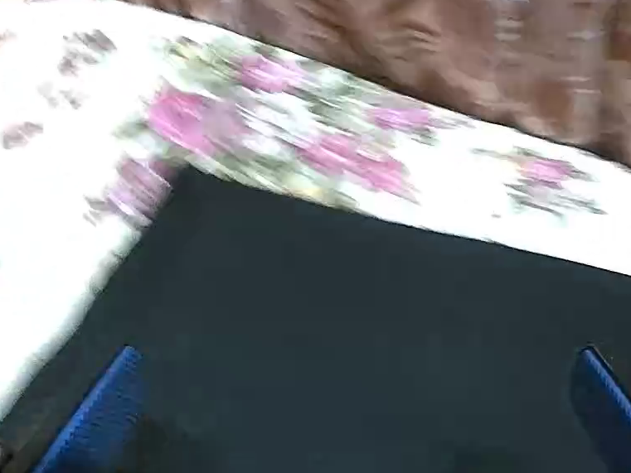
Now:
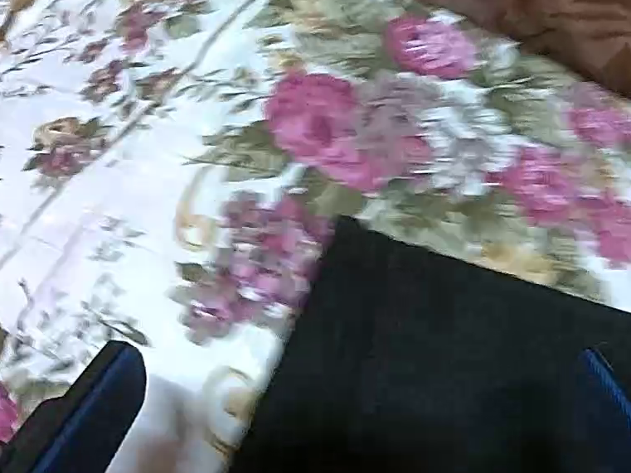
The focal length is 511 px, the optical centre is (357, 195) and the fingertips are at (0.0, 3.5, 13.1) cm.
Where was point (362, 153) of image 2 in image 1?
[209, 136]
